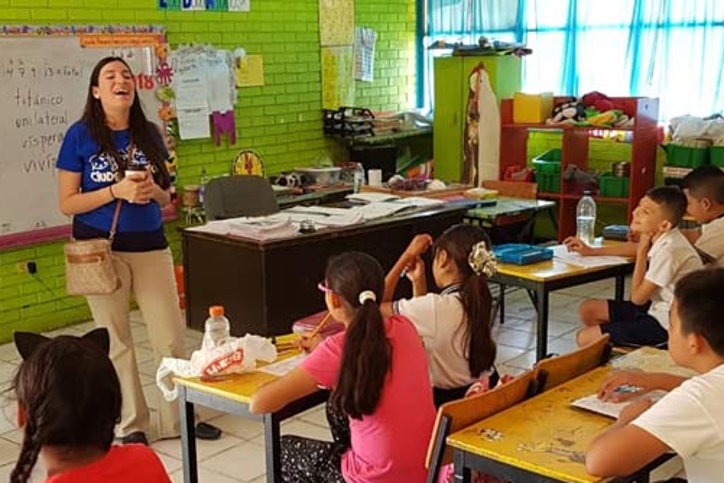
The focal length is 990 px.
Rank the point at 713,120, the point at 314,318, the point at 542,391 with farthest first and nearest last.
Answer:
1. the point at 713,120
2. the point at 314,318
3. the point at 542,391

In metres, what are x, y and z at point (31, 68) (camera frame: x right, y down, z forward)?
(-2.02, -1.05, 5.98)

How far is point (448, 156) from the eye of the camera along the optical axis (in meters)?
8.84

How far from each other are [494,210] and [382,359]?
388 cm

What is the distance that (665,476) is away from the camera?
13.5 feet

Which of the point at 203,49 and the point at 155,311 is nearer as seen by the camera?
the point at 155,311

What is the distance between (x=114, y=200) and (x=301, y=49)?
4180 millimetres

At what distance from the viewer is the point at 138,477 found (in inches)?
70.5

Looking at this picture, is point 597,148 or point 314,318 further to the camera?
point 597,148

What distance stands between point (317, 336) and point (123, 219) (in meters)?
1.29

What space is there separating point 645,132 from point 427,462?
600 cm

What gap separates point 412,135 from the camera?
29.4 feet

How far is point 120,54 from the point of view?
6525 millimetres

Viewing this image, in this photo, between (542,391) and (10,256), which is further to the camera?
(10,256)

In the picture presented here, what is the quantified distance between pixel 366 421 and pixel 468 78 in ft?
20.6

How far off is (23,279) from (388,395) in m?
4.18

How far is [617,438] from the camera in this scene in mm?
2104

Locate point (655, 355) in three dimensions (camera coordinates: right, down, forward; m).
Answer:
(0.89, 0.35, 3.09)

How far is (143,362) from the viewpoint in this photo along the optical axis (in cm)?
560

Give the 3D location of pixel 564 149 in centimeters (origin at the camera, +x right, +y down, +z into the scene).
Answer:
(169, -77, 850)

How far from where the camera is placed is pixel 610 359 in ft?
10.3

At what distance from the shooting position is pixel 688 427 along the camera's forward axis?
6.81 ft

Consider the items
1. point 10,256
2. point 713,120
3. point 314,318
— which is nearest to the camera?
point 314,318
